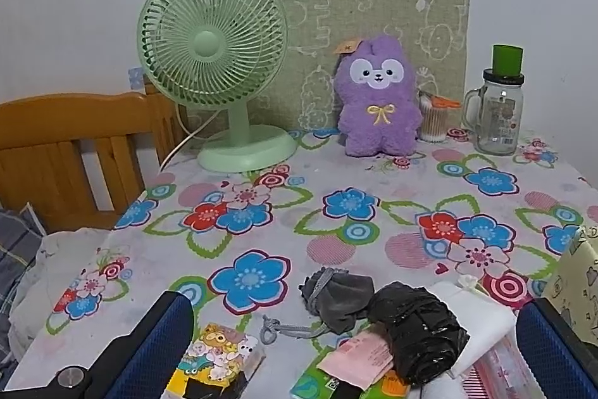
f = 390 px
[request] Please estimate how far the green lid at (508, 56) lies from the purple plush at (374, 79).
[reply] About 227 mm
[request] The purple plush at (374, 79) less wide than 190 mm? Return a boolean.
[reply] True
